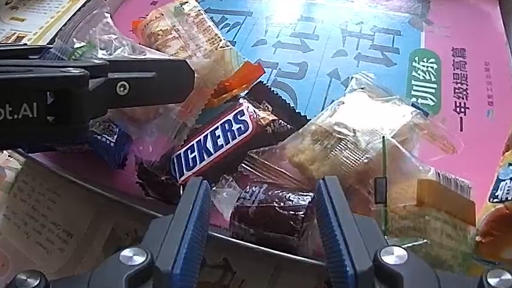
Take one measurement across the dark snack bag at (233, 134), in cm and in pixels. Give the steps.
True span ≈ 7.6 cm
Edges: (145, 192), (285, 101)
Apparent span = √((285 - 145)² + (192 - 101)²) = 167 px
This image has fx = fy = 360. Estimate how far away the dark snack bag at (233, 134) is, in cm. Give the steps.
Depth = focal length · true span / apparent span = 360 · 7.6 / 167 = 16.4 cm
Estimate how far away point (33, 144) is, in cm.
7.7
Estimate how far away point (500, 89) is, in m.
0.17
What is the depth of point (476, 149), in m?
0.15
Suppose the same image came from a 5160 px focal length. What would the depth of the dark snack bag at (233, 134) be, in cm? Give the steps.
Depth = focal length · true span / apparent span = 5160 · 7.6 / 167 = 234.8 cm
